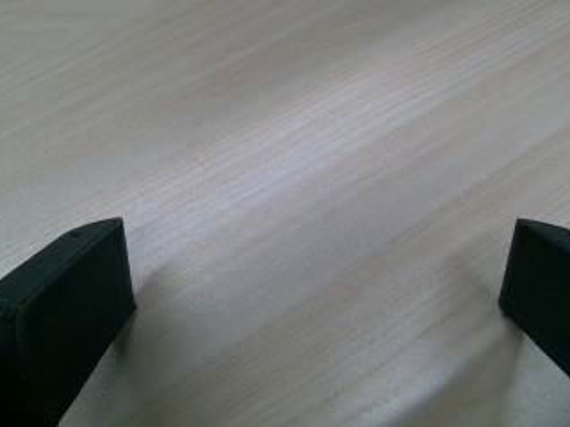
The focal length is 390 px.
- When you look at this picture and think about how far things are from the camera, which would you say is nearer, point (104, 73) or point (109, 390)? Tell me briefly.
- Should be point (109, 390).
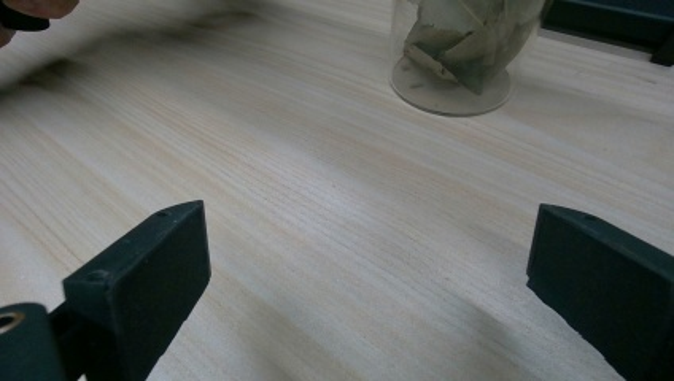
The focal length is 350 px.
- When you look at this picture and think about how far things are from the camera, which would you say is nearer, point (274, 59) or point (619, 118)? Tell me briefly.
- Should be point (619, 118).
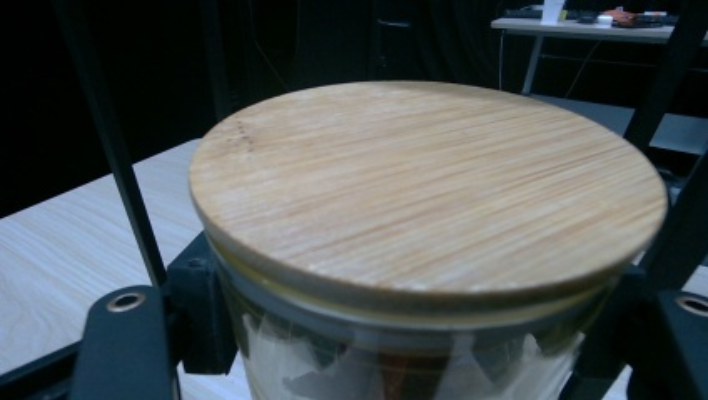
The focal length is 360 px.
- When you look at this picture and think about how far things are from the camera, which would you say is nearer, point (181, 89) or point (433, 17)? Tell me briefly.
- Should be point (181, 89).
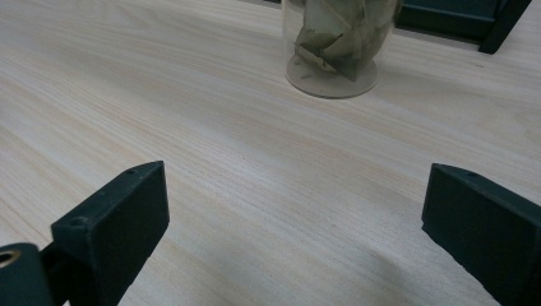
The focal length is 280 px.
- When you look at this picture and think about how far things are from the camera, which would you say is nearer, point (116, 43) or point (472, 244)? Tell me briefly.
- Should be point (472, 244).
